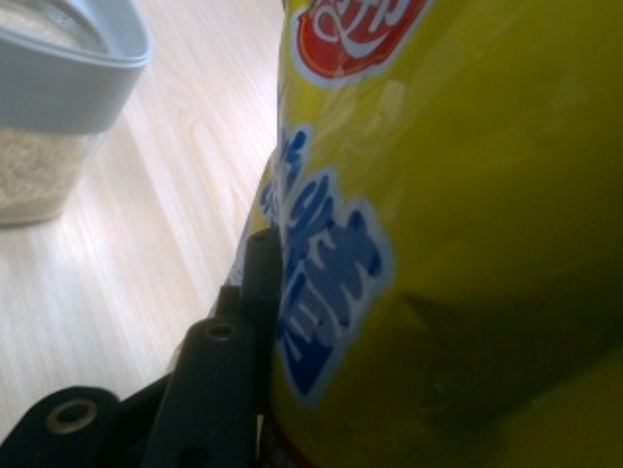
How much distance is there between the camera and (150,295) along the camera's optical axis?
0.21 m

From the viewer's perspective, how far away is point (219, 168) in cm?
30.6

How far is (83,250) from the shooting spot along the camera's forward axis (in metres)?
0.20

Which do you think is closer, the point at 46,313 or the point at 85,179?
the point at 46,313

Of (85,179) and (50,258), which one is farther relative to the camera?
(85,179)

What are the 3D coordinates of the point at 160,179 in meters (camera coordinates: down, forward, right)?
(-0.034, 0.260, -0.095)

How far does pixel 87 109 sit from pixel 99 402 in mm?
119

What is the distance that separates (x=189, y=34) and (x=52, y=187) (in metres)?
0.26

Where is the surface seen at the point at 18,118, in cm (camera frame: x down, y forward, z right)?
(-3.8, 13.0, -9.5)

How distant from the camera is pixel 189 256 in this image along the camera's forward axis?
0.796 feet

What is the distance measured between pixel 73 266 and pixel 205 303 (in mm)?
71

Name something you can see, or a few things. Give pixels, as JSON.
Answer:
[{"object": "pouch", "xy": [486, 234]}]

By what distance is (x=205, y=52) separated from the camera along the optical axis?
38.2cm

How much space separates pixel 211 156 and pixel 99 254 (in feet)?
0.42

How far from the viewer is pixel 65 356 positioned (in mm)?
169

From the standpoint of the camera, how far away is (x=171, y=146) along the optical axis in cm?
28.4

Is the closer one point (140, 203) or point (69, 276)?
point (69, 276)

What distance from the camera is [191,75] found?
0.35 m
